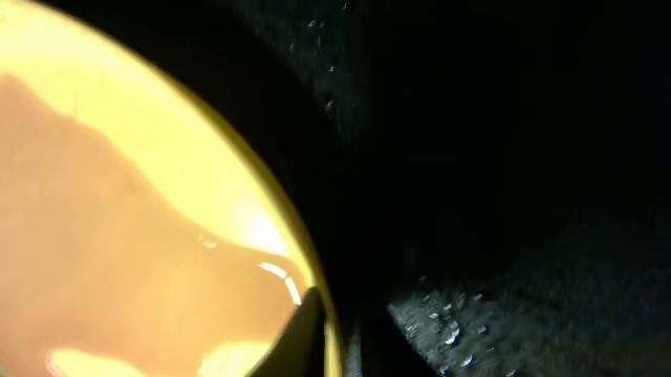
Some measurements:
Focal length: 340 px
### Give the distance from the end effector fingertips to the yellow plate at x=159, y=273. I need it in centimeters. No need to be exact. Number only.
5

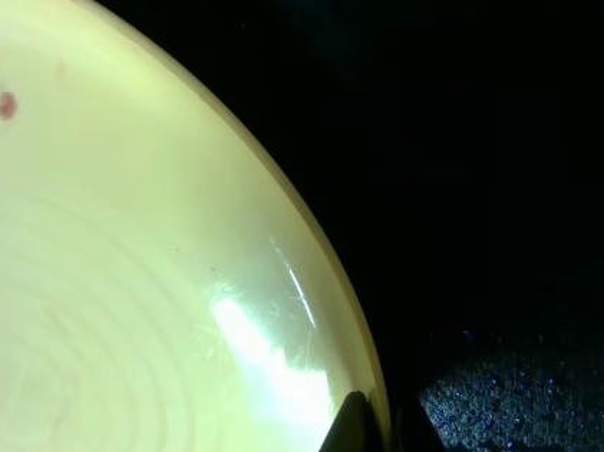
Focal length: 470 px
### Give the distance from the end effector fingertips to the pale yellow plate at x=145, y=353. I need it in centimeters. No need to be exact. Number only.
5

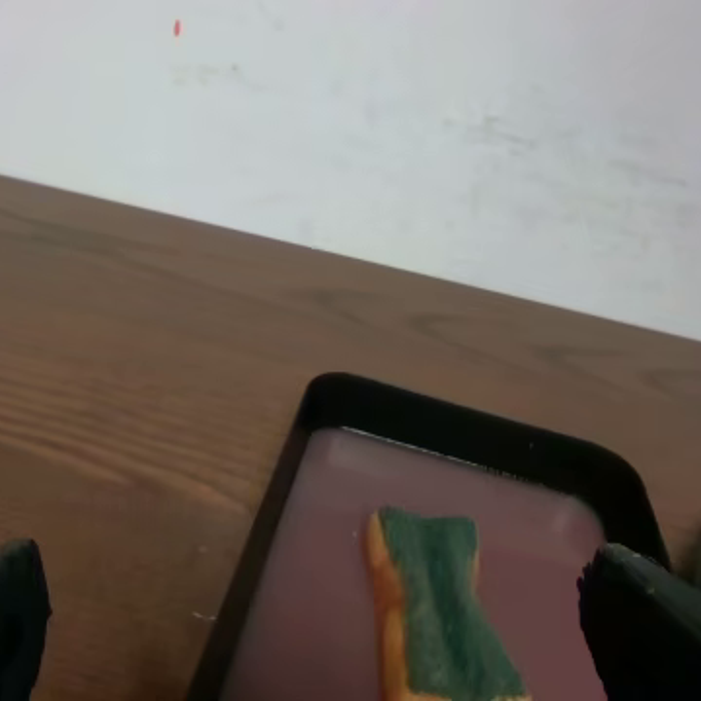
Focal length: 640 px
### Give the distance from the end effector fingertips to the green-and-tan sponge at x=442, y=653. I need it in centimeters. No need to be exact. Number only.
17

